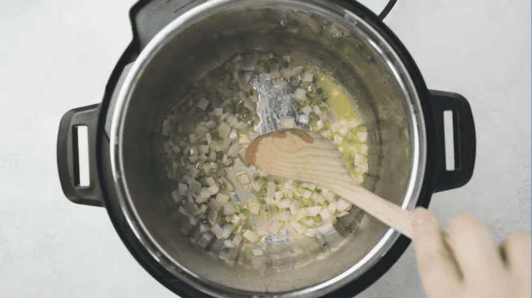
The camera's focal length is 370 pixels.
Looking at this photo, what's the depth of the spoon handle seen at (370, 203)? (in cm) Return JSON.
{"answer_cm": 28.4}

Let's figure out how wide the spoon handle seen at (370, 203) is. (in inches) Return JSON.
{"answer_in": 0.6}

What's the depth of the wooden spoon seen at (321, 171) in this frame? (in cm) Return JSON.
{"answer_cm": 31.6}

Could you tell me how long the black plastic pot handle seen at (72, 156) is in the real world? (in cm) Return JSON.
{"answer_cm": 7.7}

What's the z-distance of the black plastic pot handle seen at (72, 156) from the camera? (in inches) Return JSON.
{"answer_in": 11.8}

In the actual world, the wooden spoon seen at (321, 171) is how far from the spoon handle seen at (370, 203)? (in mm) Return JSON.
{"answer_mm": 51}

